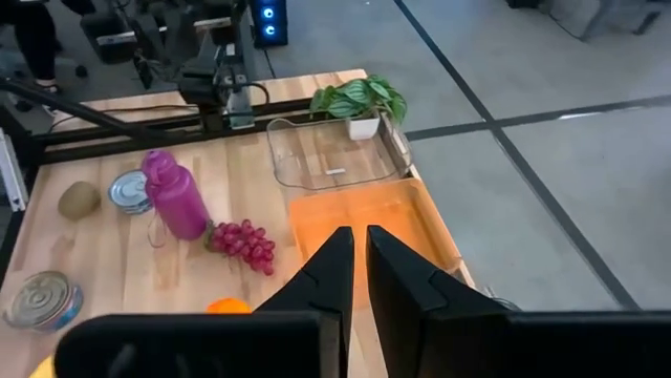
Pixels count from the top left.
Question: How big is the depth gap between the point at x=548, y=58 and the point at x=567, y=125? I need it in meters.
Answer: Approx. 0.44 meters.

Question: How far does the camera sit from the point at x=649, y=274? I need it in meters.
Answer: Approx. 1.53 meters.

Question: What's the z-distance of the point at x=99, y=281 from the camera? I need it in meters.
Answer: Approx. 0.56 meters.

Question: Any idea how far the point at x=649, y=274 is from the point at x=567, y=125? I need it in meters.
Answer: Approx. 0.96 meters.

